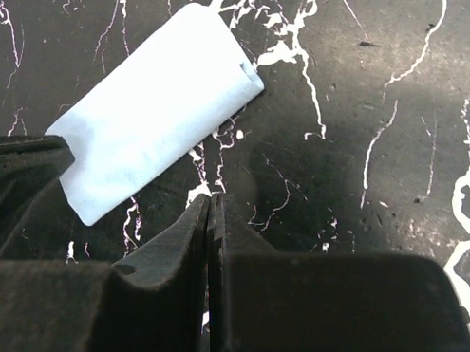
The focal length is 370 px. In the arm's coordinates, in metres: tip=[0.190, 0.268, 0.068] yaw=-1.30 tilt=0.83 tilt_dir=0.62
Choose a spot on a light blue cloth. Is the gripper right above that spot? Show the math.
Light blue cloth: at (189, 78)
Where the gripper would land: (248, 179)
Error right in the image: about -0.034 m
Error up in the image: about 0.054 m
Image right, in the arm's axes = (cos(yaw), sin(yaw)) = (cos(-1.30), sin(-1.30)) = (0.267, -0.964)
Image up, in the arm's axes = (-sin(yaw), cos(yaw)) = (0.964, 0.267)
Move = error right * image right + error up * image up = -0.034 * (0.267, -0.964) + 0.054 * (0.964, 0.267) = (0.043, 0.047) m
Target = tip + move = (0.190, 0.268) + (0.043, 0.047) = (0.233, 0.315) m
Distance to move = sqrt(0.043^2 + 0.047^2) = 0.064 m
Lined up (within 0.02 m)? 0.064 >= 0.02, so no
